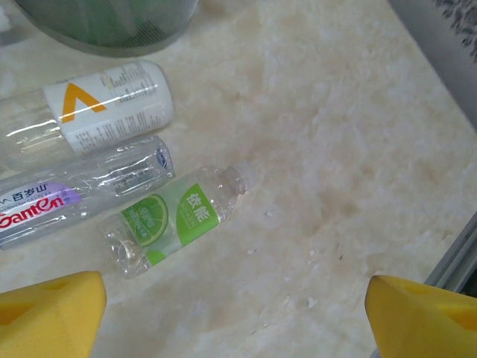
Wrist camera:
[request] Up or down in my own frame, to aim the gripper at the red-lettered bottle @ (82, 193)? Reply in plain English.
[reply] In gripper coordinates, the vertical direction toward the red-lettered bottle @ (82, 193) is down.
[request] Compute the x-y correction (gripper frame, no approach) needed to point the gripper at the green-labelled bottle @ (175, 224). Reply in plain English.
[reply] You'd move 5.3 centimetres to the left and 7.5 centimetres down.
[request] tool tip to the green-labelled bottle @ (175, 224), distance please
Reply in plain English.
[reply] I estimate 17.3 centimetres.
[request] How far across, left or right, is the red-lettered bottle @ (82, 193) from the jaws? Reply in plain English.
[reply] I'd say 12.8 centimetres to the left.
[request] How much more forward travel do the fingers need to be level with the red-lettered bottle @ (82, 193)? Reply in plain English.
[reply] Looks like 14.4 centimetres.
